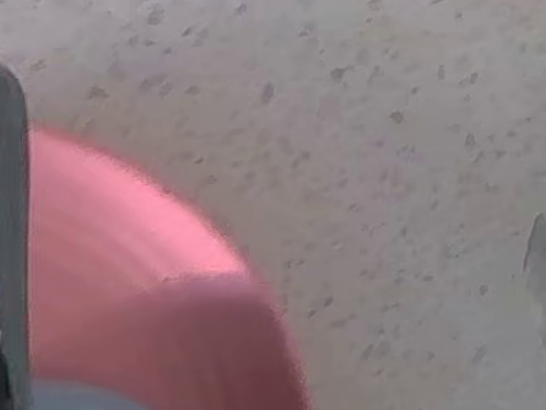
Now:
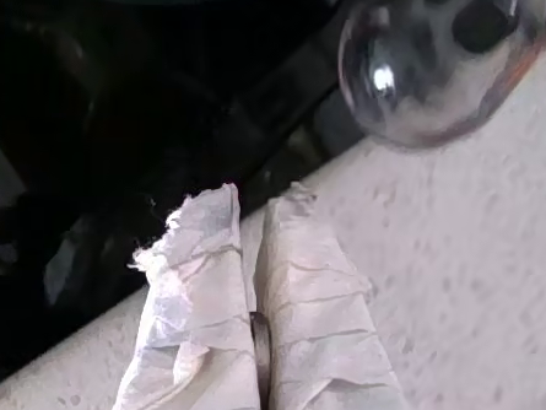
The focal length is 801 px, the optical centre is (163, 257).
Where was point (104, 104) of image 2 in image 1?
out of view
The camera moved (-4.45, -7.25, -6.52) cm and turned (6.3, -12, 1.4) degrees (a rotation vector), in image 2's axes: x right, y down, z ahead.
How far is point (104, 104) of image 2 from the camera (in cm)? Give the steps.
Match in image 1: out of view, so can't triangulate
Depth ≈ 25.6 cm
